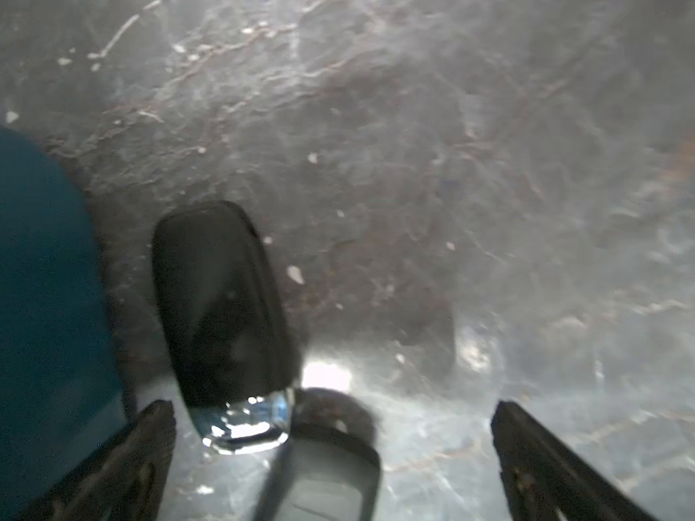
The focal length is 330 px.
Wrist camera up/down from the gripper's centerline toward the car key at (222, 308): Up
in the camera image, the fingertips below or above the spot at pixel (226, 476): Above
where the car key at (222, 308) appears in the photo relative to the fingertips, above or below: Above
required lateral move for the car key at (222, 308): Left
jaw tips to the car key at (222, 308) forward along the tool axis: 17 mm
